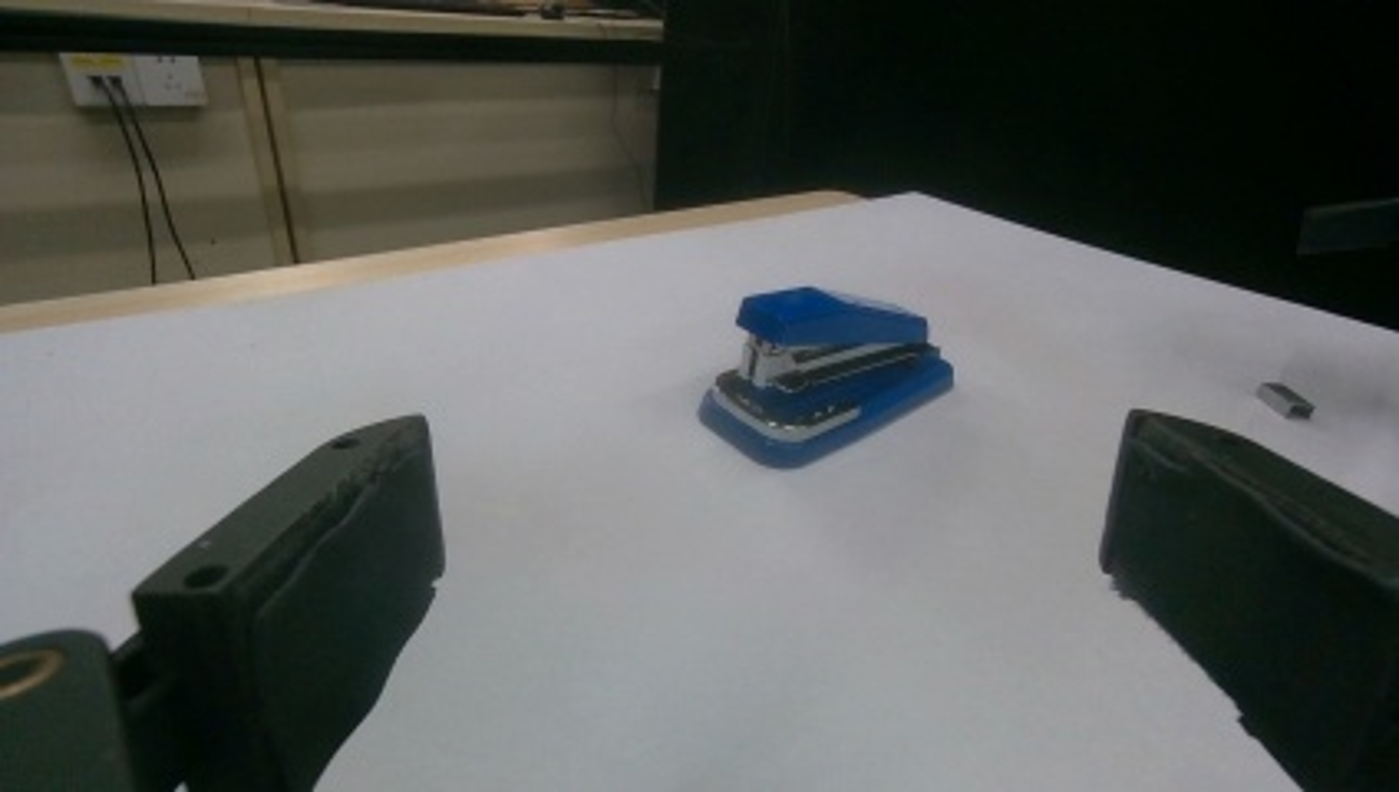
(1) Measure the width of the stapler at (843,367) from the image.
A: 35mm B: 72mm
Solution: B: 72mm
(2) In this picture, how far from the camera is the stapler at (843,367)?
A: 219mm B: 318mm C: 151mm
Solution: B: 318mm
